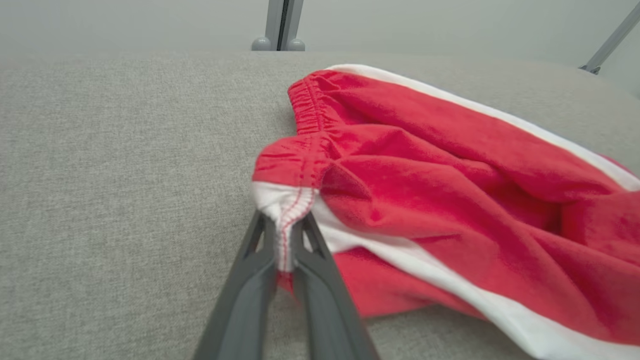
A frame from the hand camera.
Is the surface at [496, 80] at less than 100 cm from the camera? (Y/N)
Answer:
Y.
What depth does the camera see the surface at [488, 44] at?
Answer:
84.4 cm.
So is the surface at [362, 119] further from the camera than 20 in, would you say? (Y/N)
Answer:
N.
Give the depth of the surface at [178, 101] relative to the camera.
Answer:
22.5 cm.
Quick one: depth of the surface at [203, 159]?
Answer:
18.5 cm.
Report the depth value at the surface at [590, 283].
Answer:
13.7 cm.
